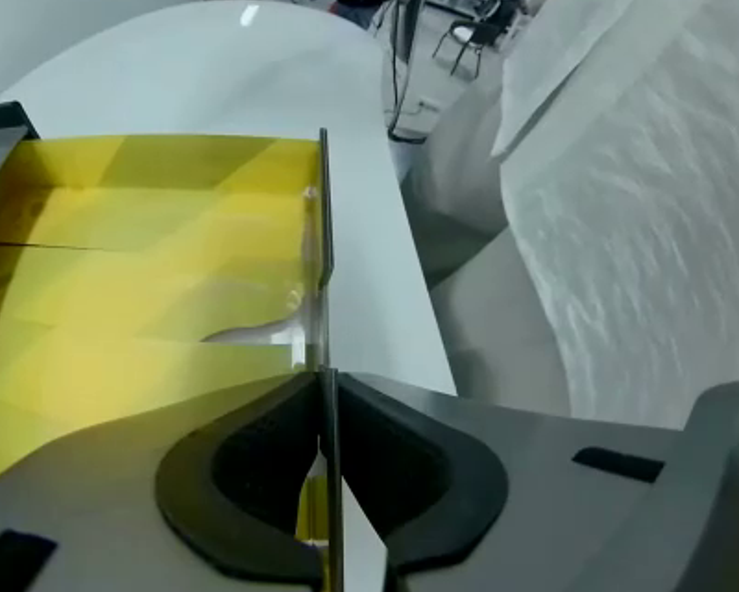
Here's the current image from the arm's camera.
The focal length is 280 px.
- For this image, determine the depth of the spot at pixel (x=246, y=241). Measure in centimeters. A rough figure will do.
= 15
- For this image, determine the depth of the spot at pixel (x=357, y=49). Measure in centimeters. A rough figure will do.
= 29
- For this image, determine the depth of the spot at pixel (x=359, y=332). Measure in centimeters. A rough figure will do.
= 16
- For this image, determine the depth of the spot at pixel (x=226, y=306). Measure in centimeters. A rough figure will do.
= 14
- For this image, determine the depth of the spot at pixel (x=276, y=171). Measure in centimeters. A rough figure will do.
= 15
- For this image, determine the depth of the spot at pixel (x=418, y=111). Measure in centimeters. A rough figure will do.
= 167
